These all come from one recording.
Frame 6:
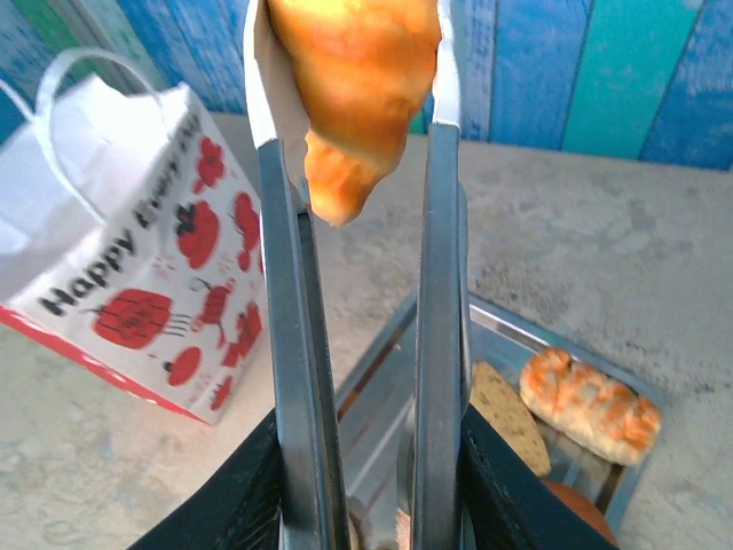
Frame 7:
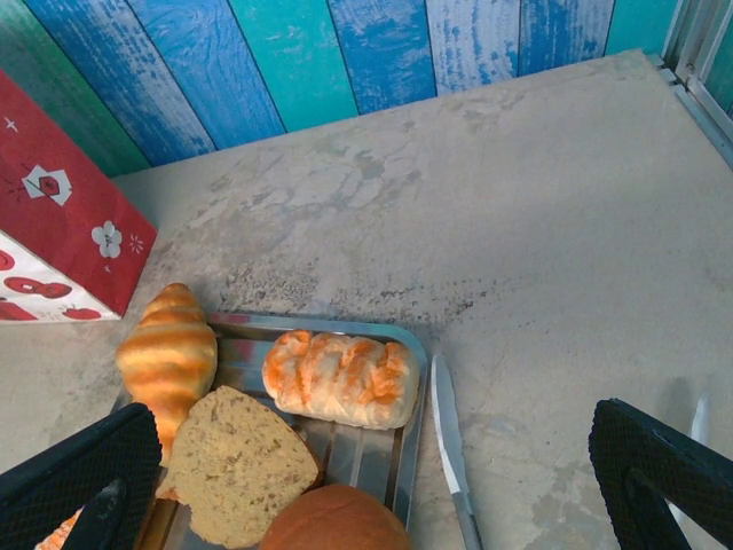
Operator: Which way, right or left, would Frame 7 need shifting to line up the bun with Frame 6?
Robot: right
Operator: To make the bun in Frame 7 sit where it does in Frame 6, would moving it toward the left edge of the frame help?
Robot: no
